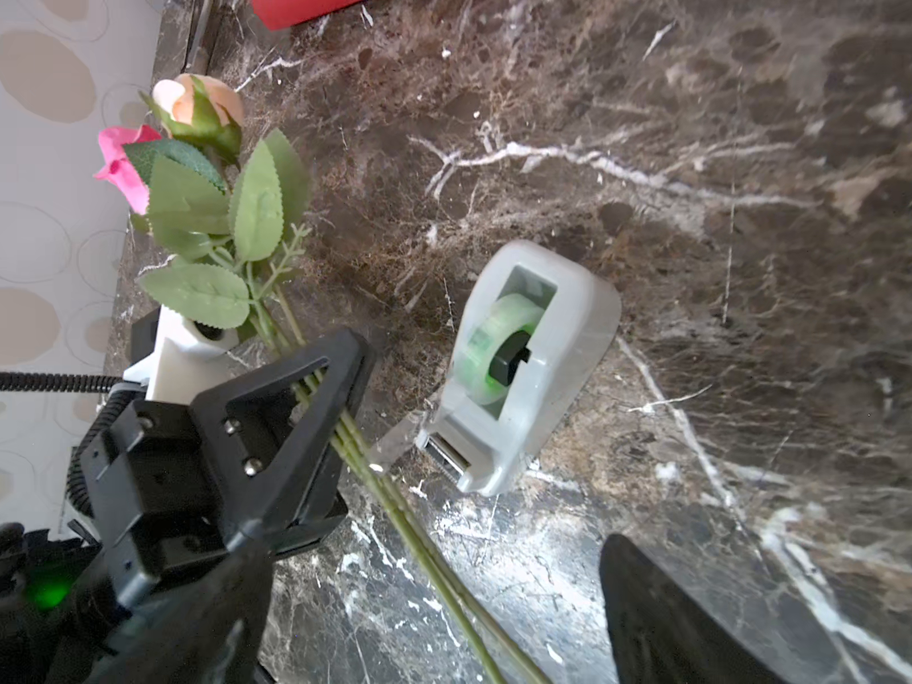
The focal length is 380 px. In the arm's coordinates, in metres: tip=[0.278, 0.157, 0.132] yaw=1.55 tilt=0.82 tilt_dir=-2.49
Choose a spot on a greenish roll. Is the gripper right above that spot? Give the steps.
Greenish roll: pixel (513, 314)
Where the gripper would land: (570, 478)
Gap right in the picture ~ -0.005 m
Gap up in the picture ~ 0.070 m
Picture right, in the arm's axes = (cos(yaw), sin(yaw)) = (cos(1.55), sin(1.55)) = (0.021, 1.000)
Picture up, in the arm's axes = (-sin(yaw), cos(yaw)) = (-1.000, 0.021)
Move = gap right * picture right + gap up * picture up = -0.005 * (0.021, 1.000) + 0.070 * (-1.000, 0.021) = (-0.070, -0.004) m
Goal = tip + move = (0.278, 0.157) + (-0.070, -0.004) = (0.208, 0.153) m
Distance to move = sqrt((-0.070)**2 + (-0.004)**2) = 0.070 m
Lined up (within 0.02 m)? 0.070 >= 0.02, so no
